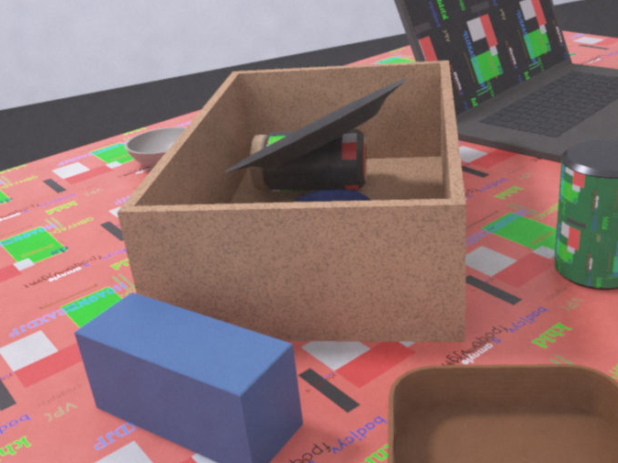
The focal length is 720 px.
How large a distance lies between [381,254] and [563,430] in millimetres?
172

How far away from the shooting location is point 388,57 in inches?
52.22

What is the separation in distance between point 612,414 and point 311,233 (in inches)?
9.31

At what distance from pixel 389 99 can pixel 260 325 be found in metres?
0.387

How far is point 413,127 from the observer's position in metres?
0.870

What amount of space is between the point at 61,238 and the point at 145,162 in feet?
0.579

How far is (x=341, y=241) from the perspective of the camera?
1.750 feet

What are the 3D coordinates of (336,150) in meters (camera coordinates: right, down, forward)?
(0.030, -0.088, 0.781)

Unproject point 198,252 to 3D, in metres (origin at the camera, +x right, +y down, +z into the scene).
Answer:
(-0.085, 0.016, 0.556)

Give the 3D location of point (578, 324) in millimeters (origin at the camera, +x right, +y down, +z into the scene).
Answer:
(214, 73, 567)

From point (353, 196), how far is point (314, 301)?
0.236 m

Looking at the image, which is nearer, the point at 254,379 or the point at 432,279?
the point at 254,379

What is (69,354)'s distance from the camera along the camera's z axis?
59.7 cm

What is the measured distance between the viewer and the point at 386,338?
0.570 m

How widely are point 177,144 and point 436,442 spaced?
36.0 centimetres

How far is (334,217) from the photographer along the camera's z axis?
1.721ft

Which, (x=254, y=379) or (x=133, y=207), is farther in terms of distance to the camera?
(x=133, y=207)

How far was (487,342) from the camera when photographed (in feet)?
1.831

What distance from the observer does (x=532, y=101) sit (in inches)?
39.41

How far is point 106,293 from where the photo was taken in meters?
0.677
